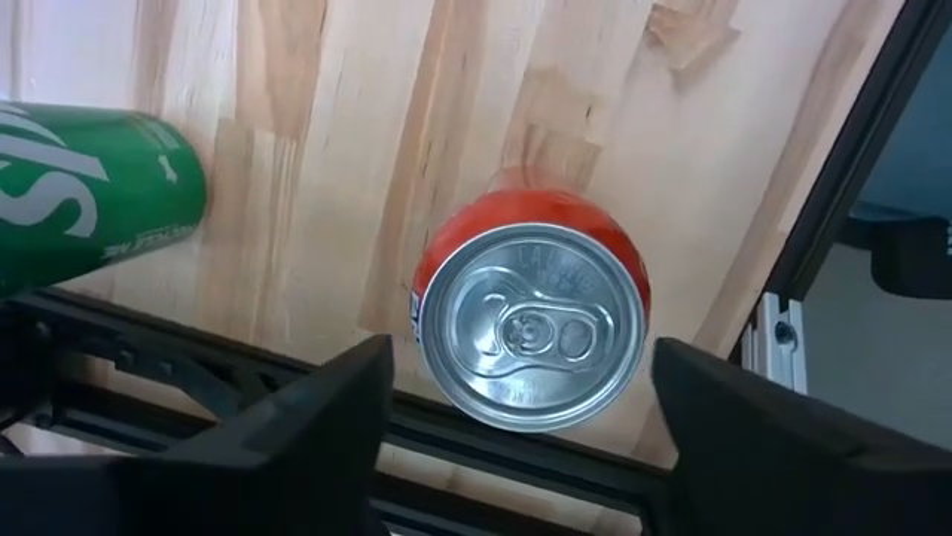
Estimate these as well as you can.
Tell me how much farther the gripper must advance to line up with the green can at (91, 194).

Approx. 6.9 centimeters

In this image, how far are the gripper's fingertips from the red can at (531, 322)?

Approx. 1.0 centimeters

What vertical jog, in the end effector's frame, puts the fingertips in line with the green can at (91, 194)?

Up: 2.4 centimeters

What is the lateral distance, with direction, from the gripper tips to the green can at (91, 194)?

Left: 14.6 centimeters

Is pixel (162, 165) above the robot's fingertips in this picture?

Yes

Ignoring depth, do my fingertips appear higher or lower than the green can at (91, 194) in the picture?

Lower

